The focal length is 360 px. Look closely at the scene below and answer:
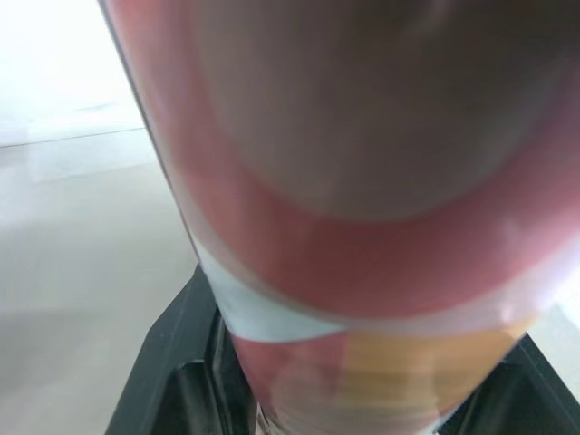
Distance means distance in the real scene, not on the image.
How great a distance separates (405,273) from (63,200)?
0.142m

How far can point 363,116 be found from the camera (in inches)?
1.35

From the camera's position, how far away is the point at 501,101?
33 mm

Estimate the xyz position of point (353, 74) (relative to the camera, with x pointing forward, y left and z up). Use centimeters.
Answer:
(3.3, -0.6, 1.3)

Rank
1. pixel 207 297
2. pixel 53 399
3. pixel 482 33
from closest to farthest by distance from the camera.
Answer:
pixel 482 33 < pixel 207 297 < pixel 53 399

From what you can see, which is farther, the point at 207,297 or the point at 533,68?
the point at 207,297

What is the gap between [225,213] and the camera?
0.043 meters

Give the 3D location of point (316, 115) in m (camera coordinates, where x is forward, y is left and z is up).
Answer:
(0.035, -0.002, 0.010)

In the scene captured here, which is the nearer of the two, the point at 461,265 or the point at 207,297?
the point at 461,265

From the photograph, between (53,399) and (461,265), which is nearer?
(461,265)

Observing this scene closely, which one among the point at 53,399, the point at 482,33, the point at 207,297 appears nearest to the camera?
the point at 482,33

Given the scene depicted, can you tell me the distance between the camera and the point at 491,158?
0.118 ft

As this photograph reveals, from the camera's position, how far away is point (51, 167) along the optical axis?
15.1 cm

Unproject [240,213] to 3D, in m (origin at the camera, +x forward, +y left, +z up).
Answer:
(0.042, 0.006, 0.000)

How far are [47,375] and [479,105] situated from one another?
0.378ft

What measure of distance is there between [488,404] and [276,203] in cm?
5.3

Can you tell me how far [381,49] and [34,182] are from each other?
159 millimetres

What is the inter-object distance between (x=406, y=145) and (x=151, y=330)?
5.1 centimetres

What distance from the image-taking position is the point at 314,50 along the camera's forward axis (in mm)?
33

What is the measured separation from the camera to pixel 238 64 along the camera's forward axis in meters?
0.035

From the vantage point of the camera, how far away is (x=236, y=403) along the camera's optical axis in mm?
64

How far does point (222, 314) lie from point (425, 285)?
35mm

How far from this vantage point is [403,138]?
0.114ft
